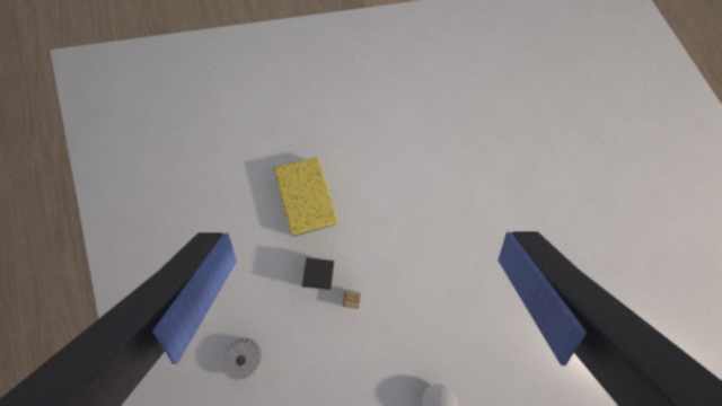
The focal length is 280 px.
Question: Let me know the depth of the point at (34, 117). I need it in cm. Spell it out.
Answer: one hundred nine centimetres

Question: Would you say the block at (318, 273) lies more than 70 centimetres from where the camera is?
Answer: no

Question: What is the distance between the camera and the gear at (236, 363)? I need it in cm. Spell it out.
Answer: thirty-two centimetres

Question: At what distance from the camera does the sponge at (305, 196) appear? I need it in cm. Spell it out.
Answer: thirty-eight centimetres

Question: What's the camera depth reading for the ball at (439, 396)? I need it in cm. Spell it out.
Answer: thirty-three centimetres

